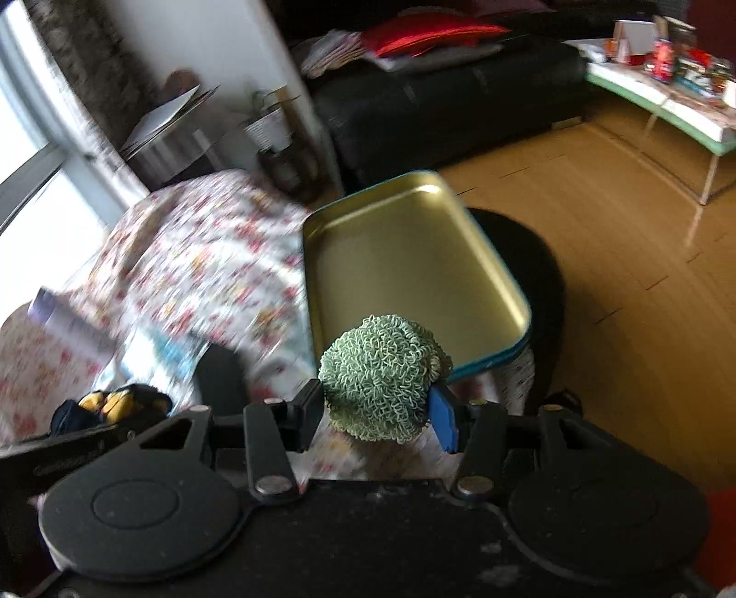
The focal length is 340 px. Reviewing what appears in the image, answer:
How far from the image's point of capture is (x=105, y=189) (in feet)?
3.46

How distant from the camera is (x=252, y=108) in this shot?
1007 millimetres

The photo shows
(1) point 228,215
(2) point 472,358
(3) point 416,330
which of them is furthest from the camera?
(1) point 228,215

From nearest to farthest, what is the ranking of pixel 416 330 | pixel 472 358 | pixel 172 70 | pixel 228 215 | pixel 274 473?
pixel 274 473
pixel 416 330
pixel 472 358
pixel 228 215
pixel 172 70

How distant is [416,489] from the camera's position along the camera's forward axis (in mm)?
61

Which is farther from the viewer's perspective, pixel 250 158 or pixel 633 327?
pixel 250 158

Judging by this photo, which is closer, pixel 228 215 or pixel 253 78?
pixel 228 215

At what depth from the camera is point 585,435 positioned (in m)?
0.08

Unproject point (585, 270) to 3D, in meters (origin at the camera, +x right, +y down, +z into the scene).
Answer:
(0.499, -0.077, 0.702)

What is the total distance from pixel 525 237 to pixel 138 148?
3.257 ft

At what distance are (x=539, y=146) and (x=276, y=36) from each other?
0.98m

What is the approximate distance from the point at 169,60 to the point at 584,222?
4.646ft

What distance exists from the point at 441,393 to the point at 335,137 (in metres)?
0.95

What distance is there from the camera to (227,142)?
107.3 cm

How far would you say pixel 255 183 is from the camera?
0.68 meters

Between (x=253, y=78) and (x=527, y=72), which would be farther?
(x=253, y=78)

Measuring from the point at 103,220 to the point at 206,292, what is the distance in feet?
3.94

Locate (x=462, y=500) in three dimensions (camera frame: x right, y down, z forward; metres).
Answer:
(0.017, 0.038, 0.057)

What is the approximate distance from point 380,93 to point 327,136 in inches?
8.00

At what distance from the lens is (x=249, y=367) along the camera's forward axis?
0.34 m

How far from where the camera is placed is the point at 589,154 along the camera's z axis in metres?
0.92

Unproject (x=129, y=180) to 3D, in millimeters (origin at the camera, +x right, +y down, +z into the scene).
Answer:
(-741, -370, 794)

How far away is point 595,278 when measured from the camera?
2.232 feet
